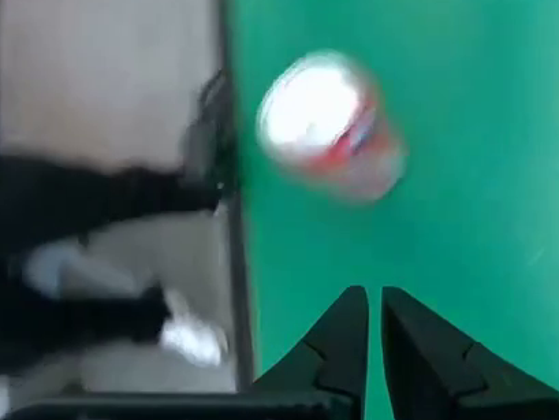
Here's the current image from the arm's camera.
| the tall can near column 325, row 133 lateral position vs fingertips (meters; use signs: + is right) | -0.014 |
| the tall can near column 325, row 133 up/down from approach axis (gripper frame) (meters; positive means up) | 0.020 |
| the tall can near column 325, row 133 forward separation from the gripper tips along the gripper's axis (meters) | 0.150 |
